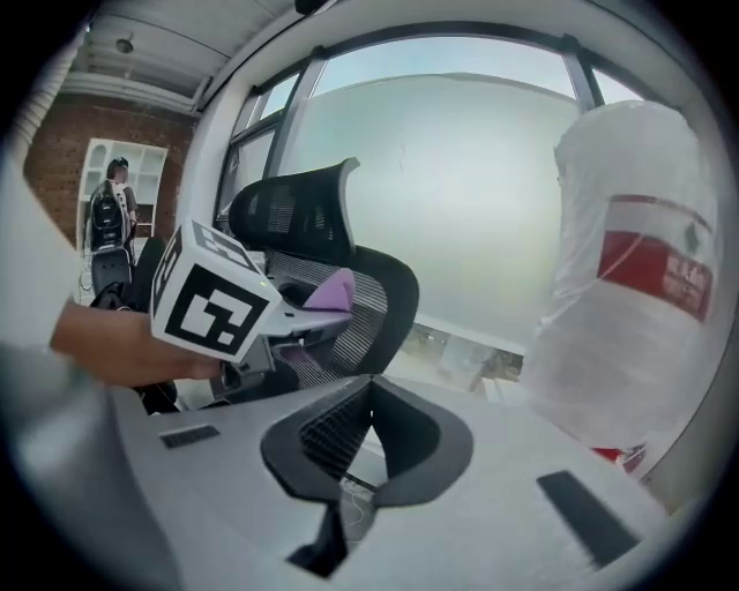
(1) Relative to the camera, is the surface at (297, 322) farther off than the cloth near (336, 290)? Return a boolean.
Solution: false
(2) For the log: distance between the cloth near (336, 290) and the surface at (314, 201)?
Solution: My estimate is 7.2 inches.
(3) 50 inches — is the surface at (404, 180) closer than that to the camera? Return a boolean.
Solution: true
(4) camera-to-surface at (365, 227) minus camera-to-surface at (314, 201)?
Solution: 19.9 inches more distance.
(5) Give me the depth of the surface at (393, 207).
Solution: It's 28.0 inches away.
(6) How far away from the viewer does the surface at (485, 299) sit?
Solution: Maybe 24.1 inches.
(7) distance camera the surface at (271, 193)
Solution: About 12.4 inches from the camera.
